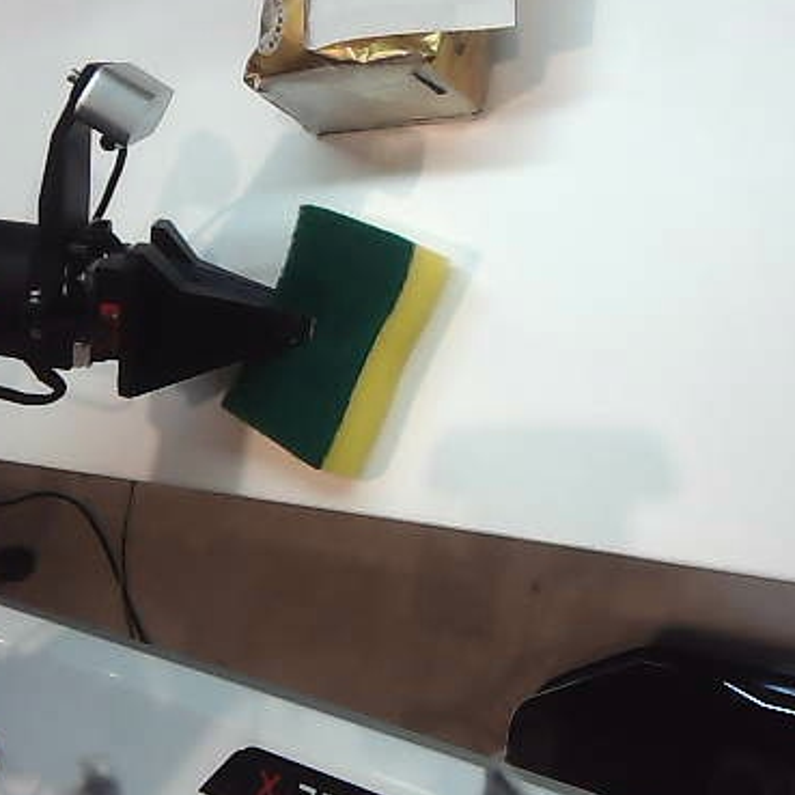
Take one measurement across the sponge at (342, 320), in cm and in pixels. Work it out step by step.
True span ≈ 10.2 cm
Edges: (291, 452), (378, 231)
Apparent span = √((378 - 291)² + (452 - 231)²) = 238 px
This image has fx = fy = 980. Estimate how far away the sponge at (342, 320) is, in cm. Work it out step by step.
Depth = focal length · true span / apparent span = 980 · 10.2 / 238 = 42.0 cm
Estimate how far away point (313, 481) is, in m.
0.443
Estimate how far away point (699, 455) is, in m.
0.339
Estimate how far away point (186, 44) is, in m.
0.559
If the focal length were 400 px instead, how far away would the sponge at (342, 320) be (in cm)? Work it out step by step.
Depth = focal length · true span / apparent span = 400 · 10.2 / 238 = 17.1 cm
